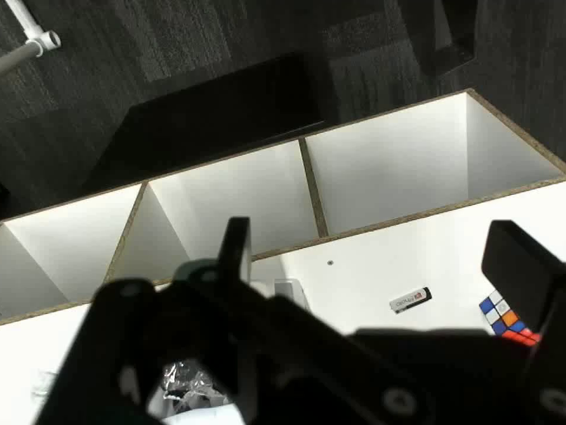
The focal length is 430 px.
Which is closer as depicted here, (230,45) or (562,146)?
(230,45)

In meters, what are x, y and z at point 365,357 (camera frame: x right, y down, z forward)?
(0.014, 0.025, 0.076)

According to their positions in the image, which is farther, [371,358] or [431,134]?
[431,134]

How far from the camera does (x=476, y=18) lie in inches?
41.80

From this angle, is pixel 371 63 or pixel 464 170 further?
pixel 371 63

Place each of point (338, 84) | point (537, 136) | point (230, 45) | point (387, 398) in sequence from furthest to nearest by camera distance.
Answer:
1. point (537, 136)
2. point (338, 84)
3. point (230, 45)
4. point (387, 398)

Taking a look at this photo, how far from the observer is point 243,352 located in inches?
3.73

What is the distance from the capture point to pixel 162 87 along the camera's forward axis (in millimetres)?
1210

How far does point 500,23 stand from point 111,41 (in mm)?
1039

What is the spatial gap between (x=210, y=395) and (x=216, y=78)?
0.945 meters

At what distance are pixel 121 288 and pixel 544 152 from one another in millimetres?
593

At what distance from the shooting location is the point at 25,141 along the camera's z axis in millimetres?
1281

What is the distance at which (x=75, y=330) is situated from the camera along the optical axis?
0.582 m

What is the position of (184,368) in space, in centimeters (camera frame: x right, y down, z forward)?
(-10.3, 16.4, 45.3)

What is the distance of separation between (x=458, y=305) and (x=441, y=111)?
0.351m

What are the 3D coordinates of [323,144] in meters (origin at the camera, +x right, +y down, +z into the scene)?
(0.075, -0.124, 0.789)

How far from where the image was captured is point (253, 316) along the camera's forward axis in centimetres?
9.0

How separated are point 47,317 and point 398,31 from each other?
106.0 centimetres

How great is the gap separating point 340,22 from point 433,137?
51.5 cm

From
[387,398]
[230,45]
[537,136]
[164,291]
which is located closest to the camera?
[387,398]

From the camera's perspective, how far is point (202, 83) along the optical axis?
1.203 metres

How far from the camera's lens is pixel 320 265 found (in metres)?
0.547

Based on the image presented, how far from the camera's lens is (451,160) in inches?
32.39
